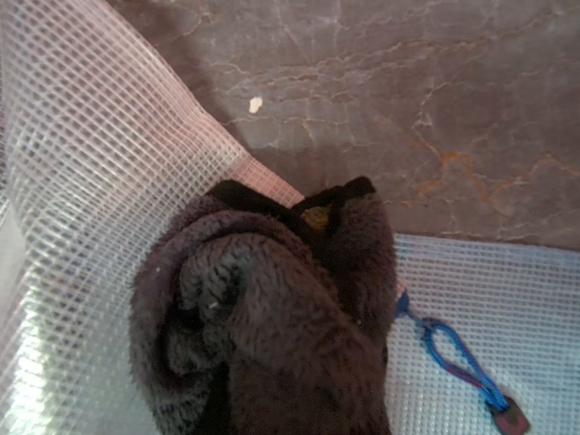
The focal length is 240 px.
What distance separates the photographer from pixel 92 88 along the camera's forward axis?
6.9 centimetres

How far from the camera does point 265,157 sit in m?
0.110

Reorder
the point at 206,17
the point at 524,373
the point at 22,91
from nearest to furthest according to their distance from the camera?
the point at 22,91 → the point at 206,17 → the point at 524,373

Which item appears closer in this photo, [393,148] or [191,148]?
[191,148]

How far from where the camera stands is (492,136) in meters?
0.128

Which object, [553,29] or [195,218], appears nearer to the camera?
[195,218]

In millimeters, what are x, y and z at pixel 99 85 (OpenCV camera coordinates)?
(-60, -39, 70)

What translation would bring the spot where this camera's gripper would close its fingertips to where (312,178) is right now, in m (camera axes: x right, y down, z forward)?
(0.020, -0.067, 0.018)

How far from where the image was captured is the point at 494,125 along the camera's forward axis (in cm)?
12.8

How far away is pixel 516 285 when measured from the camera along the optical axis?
0.129m

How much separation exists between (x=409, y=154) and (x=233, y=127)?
83 mm

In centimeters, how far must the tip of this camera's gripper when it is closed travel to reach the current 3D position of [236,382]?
4.2

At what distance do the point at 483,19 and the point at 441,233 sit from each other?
0.099 meters

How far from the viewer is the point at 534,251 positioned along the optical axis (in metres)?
0.131

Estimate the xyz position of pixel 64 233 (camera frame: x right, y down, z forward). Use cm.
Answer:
(-6.7, 0.5, 6.5)

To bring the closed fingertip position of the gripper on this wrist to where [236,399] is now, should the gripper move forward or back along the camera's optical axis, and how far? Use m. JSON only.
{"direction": "back", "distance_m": 0.041}

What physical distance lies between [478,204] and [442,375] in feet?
0.252

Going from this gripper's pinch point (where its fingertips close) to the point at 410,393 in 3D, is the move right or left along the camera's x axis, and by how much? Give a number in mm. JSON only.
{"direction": "right", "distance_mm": 65}

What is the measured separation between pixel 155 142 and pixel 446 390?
16.1 cm

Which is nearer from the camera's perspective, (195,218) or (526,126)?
(195,218)

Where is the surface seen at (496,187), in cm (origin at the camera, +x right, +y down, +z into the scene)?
(9.7, -1.3, 12.8)

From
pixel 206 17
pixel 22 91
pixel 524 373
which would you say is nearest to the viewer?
pixel 22 91

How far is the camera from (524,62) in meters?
0.131

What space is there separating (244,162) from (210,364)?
0.237 ft

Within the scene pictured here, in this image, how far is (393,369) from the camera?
0.391 feet

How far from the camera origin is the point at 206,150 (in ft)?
0.314

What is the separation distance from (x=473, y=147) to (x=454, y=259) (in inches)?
1.99
